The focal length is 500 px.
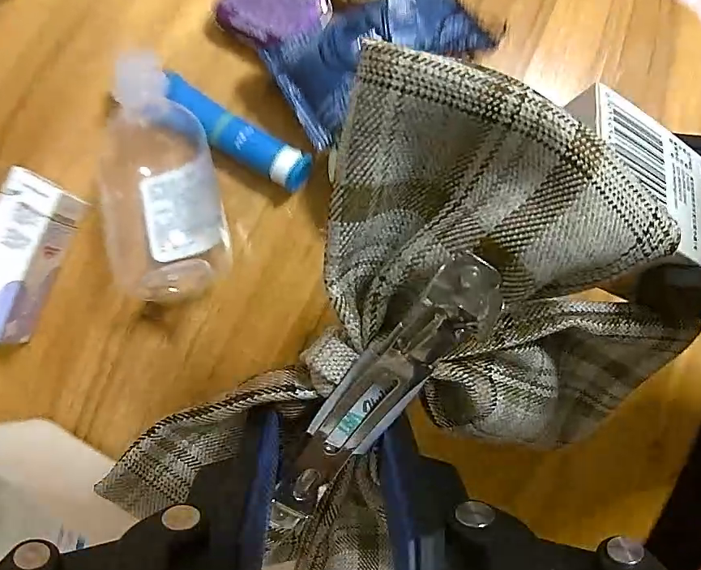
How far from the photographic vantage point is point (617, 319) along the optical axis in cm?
11.6

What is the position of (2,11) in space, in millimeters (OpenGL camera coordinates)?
(-230, 186, -236)

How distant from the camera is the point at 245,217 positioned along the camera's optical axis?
0.788 ft

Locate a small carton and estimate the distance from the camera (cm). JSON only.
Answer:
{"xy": [22, 246], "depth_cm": 20.2}

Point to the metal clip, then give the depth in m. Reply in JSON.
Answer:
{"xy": [387, 377], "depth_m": 0.097}

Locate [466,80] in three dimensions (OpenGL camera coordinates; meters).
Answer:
(0.019, 0.033, -0.074)

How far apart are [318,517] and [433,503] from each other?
0.149 ft

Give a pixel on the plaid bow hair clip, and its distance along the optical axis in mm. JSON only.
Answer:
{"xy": [476, 246], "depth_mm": 93}

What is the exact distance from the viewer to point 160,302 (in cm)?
23.2

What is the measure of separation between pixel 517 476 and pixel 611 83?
23.8 cm

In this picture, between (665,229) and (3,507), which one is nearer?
(665,229)

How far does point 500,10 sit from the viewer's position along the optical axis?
0.256 metres

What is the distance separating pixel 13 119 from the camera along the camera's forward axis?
234 millimetres

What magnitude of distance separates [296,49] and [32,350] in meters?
0.212

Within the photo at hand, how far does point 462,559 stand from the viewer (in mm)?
68

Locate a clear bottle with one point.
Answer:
[160, 205]

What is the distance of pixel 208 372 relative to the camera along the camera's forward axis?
236 millimetres

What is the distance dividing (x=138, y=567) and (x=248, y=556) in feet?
0.060

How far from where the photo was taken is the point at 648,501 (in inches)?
9.82

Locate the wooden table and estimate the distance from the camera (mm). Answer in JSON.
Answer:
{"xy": [63, 59], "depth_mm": 238}

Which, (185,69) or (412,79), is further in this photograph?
(185,69)
